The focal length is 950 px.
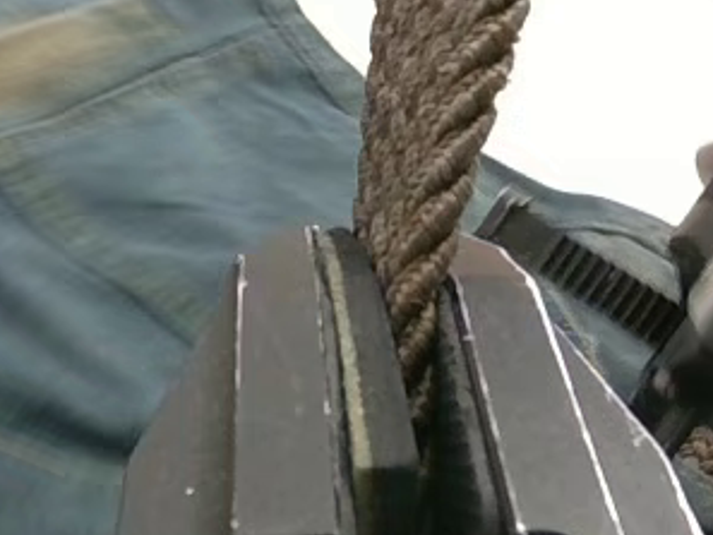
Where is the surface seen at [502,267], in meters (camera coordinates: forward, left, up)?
(0.076, -0.011, 0.000)

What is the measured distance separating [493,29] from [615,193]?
34.2 cm

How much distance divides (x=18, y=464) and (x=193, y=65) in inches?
7.96

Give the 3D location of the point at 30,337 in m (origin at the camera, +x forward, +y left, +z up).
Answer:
(0.239, 0.086, -0.018)

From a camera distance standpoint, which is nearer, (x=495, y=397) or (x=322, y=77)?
(x=495, y=397)

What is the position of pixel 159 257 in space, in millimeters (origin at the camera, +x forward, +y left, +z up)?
(278, 60, 3)

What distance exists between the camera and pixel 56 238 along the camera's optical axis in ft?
0.894

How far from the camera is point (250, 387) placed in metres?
0.063

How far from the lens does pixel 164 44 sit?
14.14 inches

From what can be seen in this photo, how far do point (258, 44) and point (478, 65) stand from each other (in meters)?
0.334

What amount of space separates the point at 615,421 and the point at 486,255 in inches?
0.70

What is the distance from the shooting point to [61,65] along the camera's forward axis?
0.330 meters

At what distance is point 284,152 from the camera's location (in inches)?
13.75

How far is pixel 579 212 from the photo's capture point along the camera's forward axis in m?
0.363

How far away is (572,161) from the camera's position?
41.5 centimetres

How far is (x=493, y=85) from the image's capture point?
6.8cm

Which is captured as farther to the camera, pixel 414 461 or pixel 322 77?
pixel 322 77

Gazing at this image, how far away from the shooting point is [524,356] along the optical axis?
0.222 ft

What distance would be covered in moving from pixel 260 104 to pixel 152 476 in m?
0.320

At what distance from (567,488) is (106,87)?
0.997 ft

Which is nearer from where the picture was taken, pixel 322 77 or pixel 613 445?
pixel 613 445
